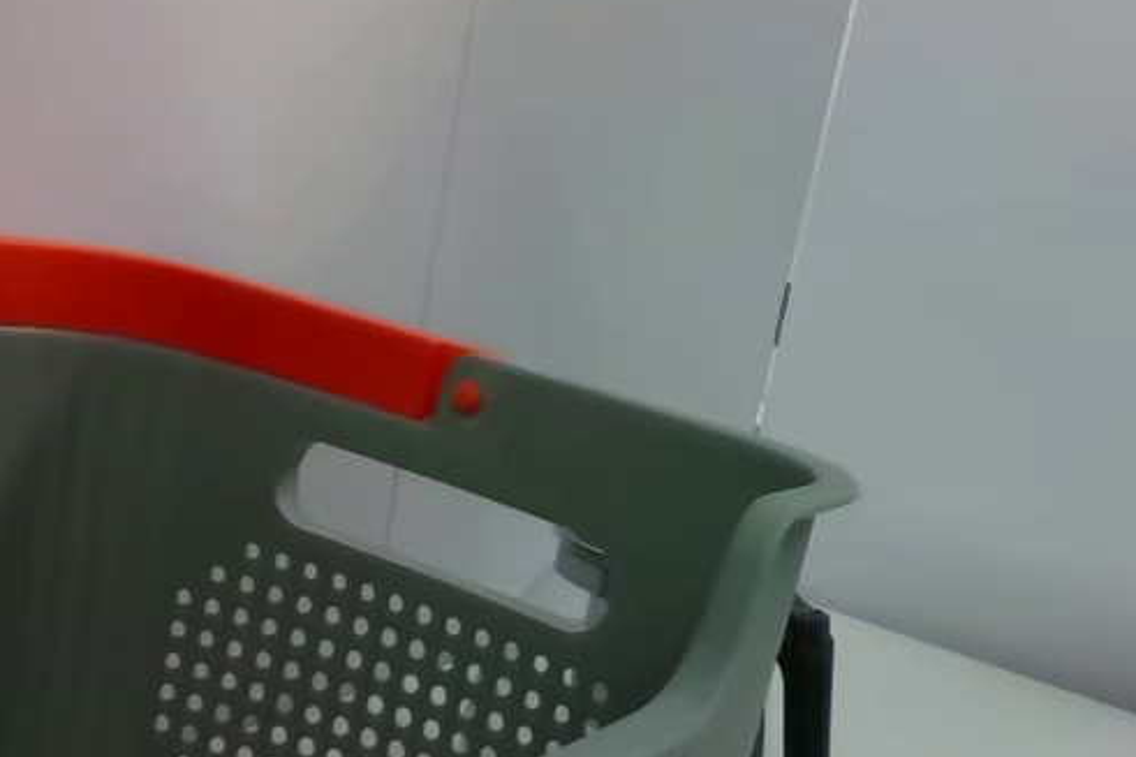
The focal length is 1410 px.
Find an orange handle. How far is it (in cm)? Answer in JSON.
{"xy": [218, 322], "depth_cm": 40.6}
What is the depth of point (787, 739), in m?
0.517
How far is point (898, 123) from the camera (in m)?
0.900
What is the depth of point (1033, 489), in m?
0.895
